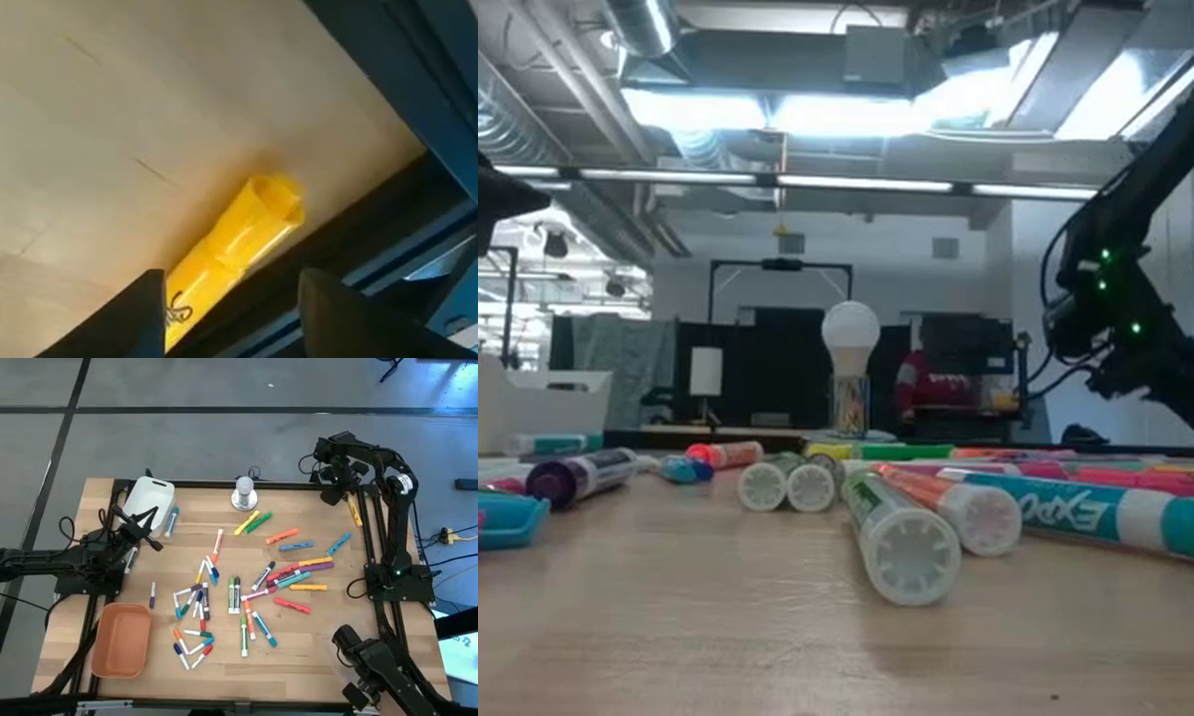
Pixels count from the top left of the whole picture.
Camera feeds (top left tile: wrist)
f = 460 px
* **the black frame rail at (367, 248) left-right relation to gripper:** right
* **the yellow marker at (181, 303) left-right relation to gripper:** left
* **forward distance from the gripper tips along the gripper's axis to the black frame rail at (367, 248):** 3.0 cm
